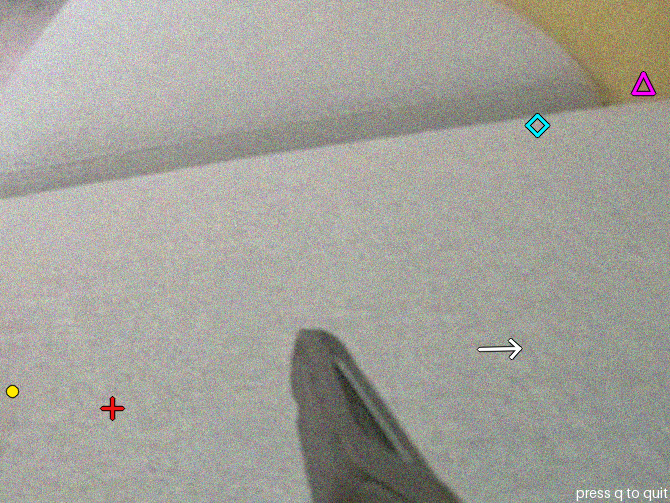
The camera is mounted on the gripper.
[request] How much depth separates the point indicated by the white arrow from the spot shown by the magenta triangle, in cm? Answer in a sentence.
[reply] The front-to-back separation from the point indicated by the white arrow back to the spot shown by the magenta triangle is 38 centimeters.
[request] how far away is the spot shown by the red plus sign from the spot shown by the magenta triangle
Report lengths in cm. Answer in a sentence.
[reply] The spot shown by the magenta triangle and the spot shown by the red plus sign sit about 53 centimeters from each other.
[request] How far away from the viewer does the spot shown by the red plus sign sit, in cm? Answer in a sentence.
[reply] In this image, the depth of the spot shown by the red plus sign is roughly 23 centimeters.
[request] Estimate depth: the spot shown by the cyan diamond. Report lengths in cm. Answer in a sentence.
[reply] The camera is separated from the spot shown by the cyan diamond by 44 centimeters.
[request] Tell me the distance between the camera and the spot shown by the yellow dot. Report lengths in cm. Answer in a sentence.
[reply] The distance between the lens and the spot shown by the yellow dot is 24 centimeters.
